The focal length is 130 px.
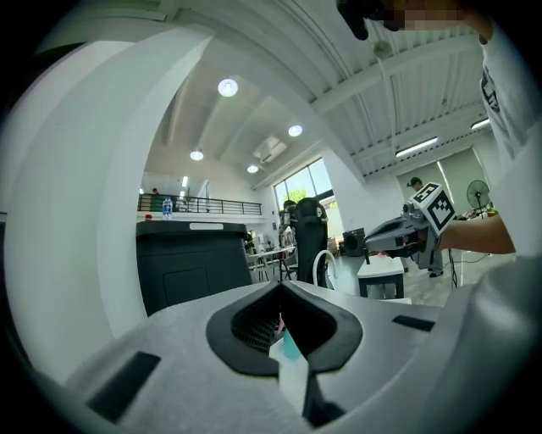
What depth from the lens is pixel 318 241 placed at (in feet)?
2.68

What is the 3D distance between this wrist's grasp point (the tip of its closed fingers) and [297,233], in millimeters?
625

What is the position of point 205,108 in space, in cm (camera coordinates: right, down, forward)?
(-226.3, -358.3, 313.6)

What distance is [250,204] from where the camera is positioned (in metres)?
6.85

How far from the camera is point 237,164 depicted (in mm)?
6144

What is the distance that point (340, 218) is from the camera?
4.82 meters

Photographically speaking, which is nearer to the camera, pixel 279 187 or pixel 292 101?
pixel 292 101

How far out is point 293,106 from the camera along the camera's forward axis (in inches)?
47.99

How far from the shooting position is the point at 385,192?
11.276 ft

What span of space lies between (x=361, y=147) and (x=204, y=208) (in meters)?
5.93

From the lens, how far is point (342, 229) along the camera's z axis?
15.528 feet

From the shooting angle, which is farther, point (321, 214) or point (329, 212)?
point (329, 212)

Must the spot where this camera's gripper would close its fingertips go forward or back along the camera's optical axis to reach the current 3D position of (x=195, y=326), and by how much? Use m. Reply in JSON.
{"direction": "back", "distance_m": 0.066}

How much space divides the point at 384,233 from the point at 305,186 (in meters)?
5.99

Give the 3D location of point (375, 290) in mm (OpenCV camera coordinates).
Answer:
(1150, 833, 1115)

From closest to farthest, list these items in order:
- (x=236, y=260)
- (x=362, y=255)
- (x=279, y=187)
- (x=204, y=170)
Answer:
(x=236, y=260), (x=362, y=255), (x=204, y=170), (x=279, y=187)

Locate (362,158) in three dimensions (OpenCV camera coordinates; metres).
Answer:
(2.113, -1.410, 2.586)

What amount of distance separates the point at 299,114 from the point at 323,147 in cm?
427.5

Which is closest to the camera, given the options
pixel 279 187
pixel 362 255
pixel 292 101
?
pixel 292 101

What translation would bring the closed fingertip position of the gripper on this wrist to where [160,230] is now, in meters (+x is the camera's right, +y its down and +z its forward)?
(-0.350, -0.015, 0.199)

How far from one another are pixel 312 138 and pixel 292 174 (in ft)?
6.81

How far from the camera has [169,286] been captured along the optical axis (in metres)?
0.32

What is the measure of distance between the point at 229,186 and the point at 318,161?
442.6cm

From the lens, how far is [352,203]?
4244 mm

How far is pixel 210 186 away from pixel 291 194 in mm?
3961

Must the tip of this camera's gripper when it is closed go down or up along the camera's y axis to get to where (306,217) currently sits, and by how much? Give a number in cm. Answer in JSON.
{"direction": "up", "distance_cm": 5.2}

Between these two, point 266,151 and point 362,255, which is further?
point 266,151
